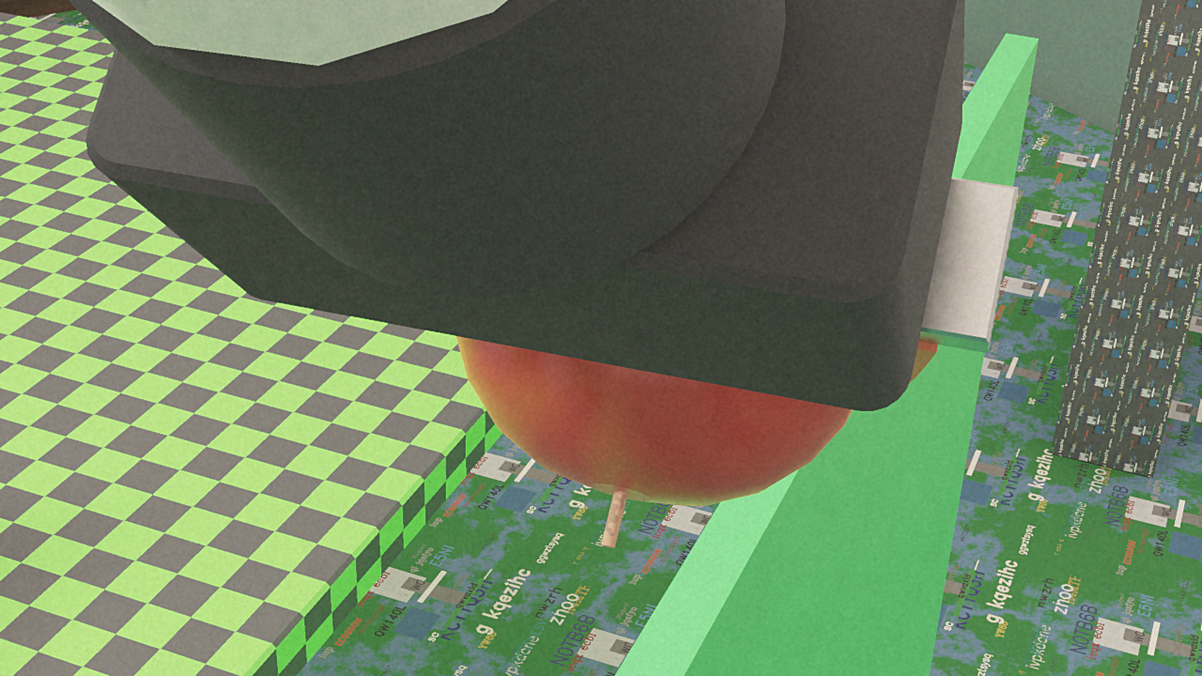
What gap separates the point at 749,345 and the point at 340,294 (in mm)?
63

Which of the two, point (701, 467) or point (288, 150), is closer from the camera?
point (288, 150)

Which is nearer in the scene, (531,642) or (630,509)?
(531,642)

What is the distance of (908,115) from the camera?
195 millimetres

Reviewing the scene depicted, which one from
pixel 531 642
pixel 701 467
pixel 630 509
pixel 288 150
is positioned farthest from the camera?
pixel 630 509

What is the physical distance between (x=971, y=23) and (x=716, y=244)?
3101 mm

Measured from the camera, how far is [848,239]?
192mm

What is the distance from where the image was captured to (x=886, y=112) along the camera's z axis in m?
0.196

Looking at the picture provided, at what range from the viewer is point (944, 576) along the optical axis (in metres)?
1.252

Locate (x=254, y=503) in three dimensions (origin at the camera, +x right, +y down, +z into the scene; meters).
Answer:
(-0.163, 0.078, 0.804)

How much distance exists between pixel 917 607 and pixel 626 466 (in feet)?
2.876

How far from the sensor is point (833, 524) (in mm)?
745

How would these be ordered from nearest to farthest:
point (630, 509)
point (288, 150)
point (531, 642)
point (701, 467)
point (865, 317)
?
point (288, 150) < point (865, 317) < point (701, 467) < point (531, 642) < point (630, 509)

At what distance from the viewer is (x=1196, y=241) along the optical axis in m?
1.885

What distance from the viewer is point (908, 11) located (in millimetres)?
199

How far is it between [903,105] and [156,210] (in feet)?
0.322

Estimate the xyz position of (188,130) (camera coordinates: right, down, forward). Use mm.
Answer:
(-51, -26, 213)

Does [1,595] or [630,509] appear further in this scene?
[630,509]

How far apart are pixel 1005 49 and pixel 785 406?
0.794 metres

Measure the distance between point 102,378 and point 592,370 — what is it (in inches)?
26.05

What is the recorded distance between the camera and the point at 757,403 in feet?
0.945

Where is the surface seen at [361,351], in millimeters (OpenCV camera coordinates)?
(-130, 7, 925)

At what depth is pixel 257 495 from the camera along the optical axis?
2.658ft
